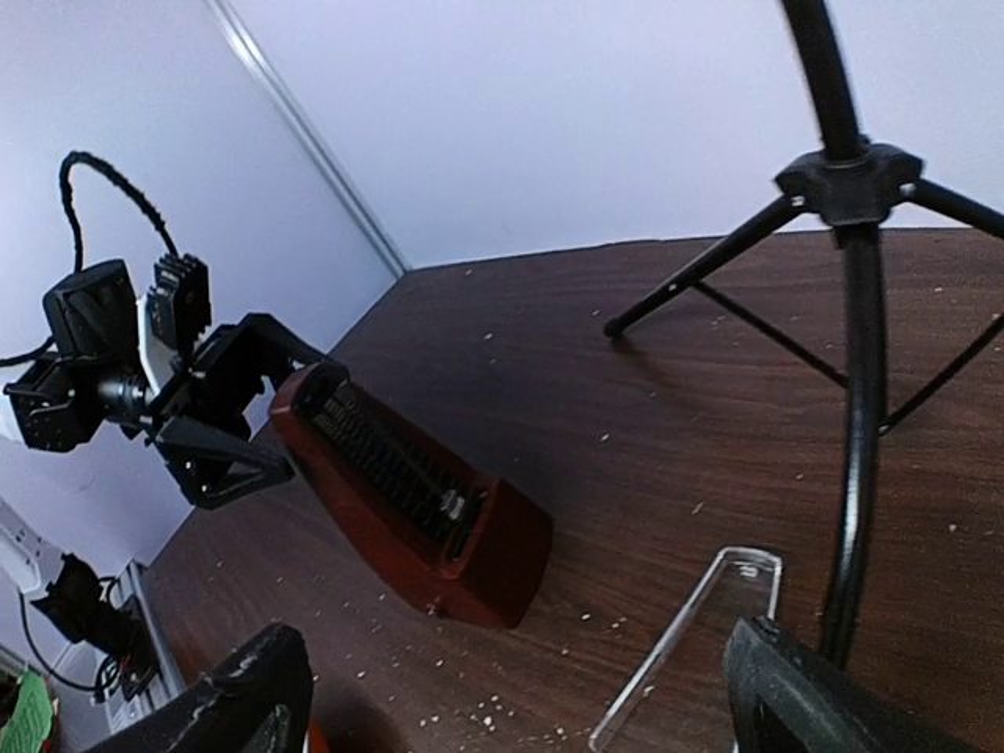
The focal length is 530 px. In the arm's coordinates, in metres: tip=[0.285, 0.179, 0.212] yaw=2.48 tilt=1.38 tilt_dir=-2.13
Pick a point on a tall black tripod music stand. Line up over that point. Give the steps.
Tall black tripod music stand: at (852, 181)
Where the gripper would land: below the image
Offset right in the image ≈ 0.145 m
Offset up in the image ≈ 0.136 m
Image right, in the arm's axes = (cos(yaw), sin(yaw)) = (cos(2.48), sin(2.48)) = (-0.789, 0.614)
Image up, in the arm's axes = (-sin(yaw), cos(yaw)) = (-0.614, -0.789)
Move = offset right × image right + offset up × image up = 0.145 × (-0.789, 0.614) + 0.136 × (-0.614, -0.789) = (-0.198, -0.018) m
Target = tip + move = (0.285, 0.179) + (-0.198, -0.018) = (0.087, 0.161) m
Length of the move = √((-0.198)² + (-0.018)²) = 0.199 m
Already lined up (within 0.02 m)? 0.199 ≥ 0.02, so no
